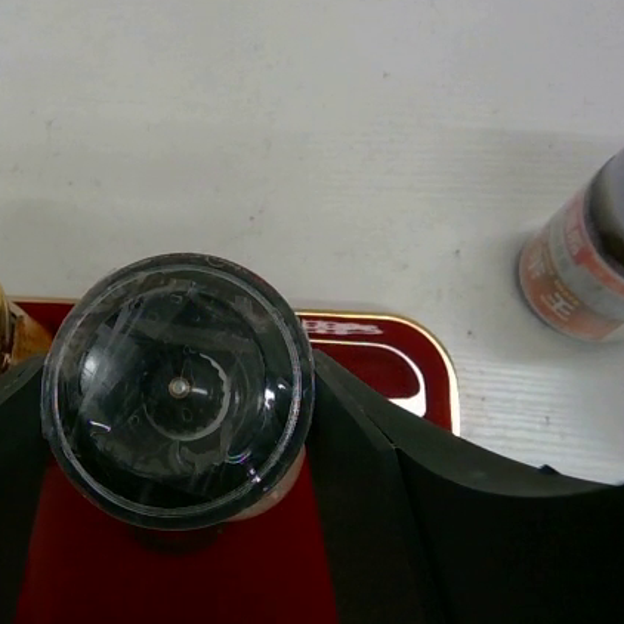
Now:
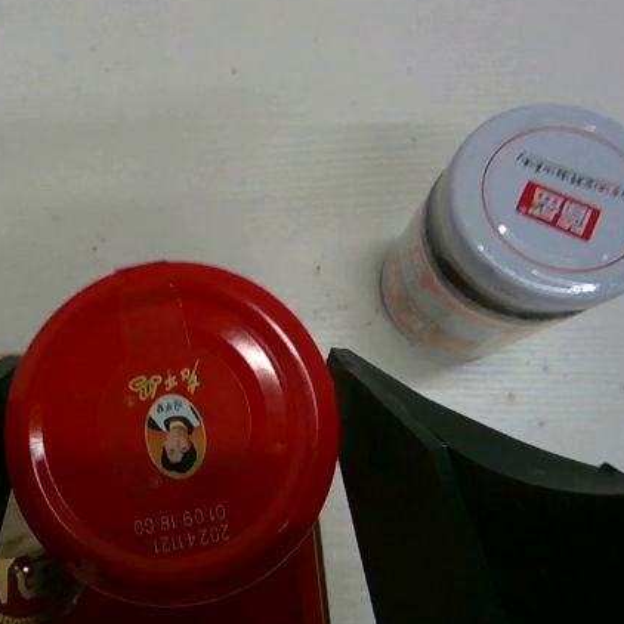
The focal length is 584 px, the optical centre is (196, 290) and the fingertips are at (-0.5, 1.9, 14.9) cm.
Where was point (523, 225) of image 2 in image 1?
out of view
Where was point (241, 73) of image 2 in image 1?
[392, 77]
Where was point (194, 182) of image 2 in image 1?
[344, 168]
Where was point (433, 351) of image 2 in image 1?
[568, 333]
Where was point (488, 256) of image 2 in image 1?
out of view
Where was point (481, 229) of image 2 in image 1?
out of view
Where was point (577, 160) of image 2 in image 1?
out of view
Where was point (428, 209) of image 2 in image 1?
[594, 190]
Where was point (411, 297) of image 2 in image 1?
[559, 276]
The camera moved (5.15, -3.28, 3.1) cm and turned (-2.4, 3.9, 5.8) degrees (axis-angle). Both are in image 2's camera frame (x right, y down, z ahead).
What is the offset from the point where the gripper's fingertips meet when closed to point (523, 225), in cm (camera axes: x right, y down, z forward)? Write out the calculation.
Match in image 1: out of view, so can't triangulate
Depth ~ 16.1 cm
Right of the camera = (x - centre x) * depth / focal length = (523 - 196) * 16.1 / 584 = 9.0 cm
Down from the camera = (y - centre y) * depth / focal length = (225 - 290) * 16.1 / 584 = -1.8 cm
Offset = (right, down, depth) - fingertips = (9.0, -1.8, 16.1) - (-0.5, 1.9, 14.9) = (9.5, -3.7, 1.2) cm
Between the fingers? no
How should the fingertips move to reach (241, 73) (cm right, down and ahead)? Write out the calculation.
Match in image 1: (392, 77)
Lens distortion: small
Without the rotation = (392, 77) rotated by (2.4, -3.9, -5.8) degrees = (328, 36)
Shift in x = 328 - 241 = 87 px
Pixels from centre = 328 - 196 = 132 px
Depth = (focal length * move right - pixels from centre * move ahead) / shift = (584 * 5.15 - 132 * 3.1) / 87 = (3007.6 - 409.2) / 87 = 2598.4 / 87 = 29.9 cm
Right of the camera = (x - centre x) * depth / focal length = (241 - 196) * 29.9 / 584 = 2.3 cm
Down from the camera = (y - centre y) * depth / focal length = (73 - 290) * 29.9 / 584 = -11.1 cm
Offset = (right, down, depth) - fingertips = (2.3, -11.1, 29.9) - (-0.5, 1.9, 14.9) = (2.8, -13.0, 15.0) cm
Between the fingers? no
